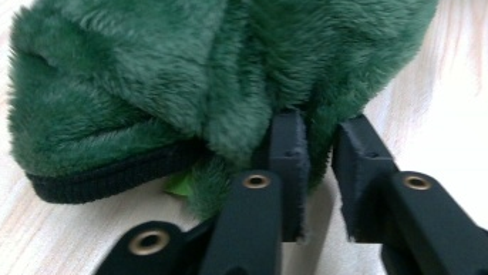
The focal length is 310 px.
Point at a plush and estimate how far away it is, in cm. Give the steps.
Position in the image: (202, 34)
Opposite edges: (12, 81), (389, 81)
Span in pixels = 389 - 12 = 377 px
Actual span ≈ 10.2 cm
Distance = focal length × actual span / span in pixels = 310 × 10.2 / 377 = 8.4 cm
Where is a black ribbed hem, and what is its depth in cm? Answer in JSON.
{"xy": [108, 174], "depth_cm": 8.1}
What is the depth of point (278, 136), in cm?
8.2
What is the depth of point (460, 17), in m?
0.168
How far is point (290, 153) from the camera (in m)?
0.076
